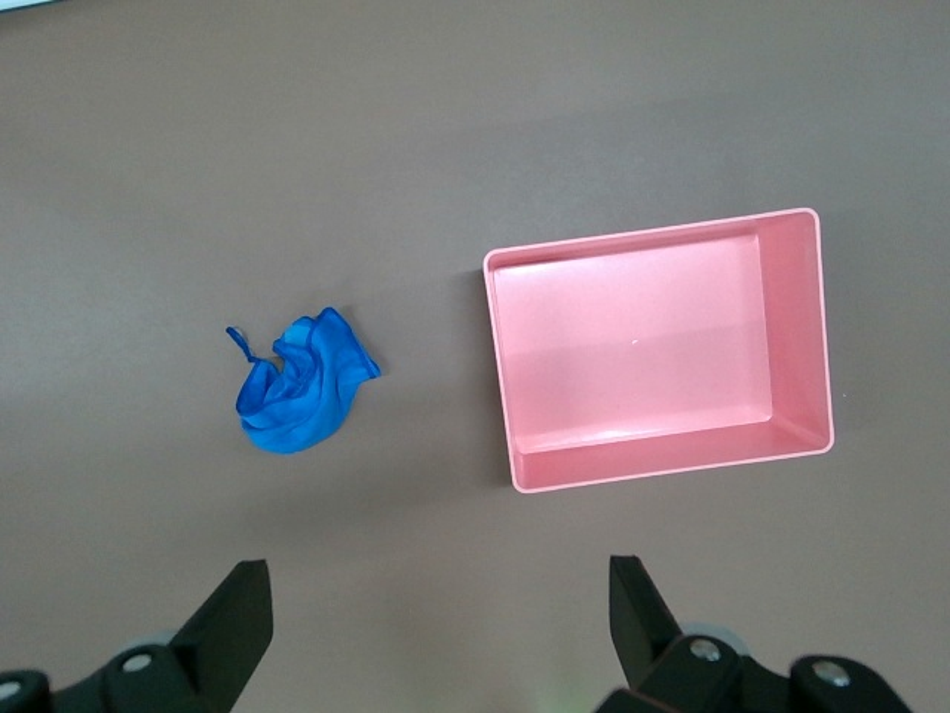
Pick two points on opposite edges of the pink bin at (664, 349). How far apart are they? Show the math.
True size ≈ 33.1 cm
Edge pixels: (499, 373), (824, 329)
Size in the image = √((824 - 499)² + (373 - 329)²) = 328 px
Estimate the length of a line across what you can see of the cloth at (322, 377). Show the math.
True size ≈ 15.5 cm
Edge pixels: (239, 394), (377, 367)
Size in the image = √((377 - 239)² + (394 - 367)²) = 141 px
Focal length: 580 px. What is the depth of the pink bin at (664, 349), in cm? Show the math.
Depth = focal length × true size / size in the image = 580 × 33.1 / 328 = 58.5 cm
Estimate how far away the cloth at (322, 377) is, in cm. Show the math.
Depth = focal length × true size / size in the image = 580 × 15.5 / 141 = 63.8 cm
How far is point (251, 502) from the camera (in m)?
0.677
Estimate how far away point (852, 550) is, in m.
0.679
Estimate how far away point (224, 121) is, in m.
0.624
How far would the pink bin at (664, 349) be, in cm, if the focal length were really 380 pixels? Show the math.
Depth = focal length × true size / size in the image = 380 × 33.1 / 328 = 38.3 cm
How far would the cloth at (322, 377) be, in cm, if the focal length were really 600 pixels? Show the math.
Depth = focal length × true size / size in the image = 600 × 15.5 / 141 = 66.0 cm
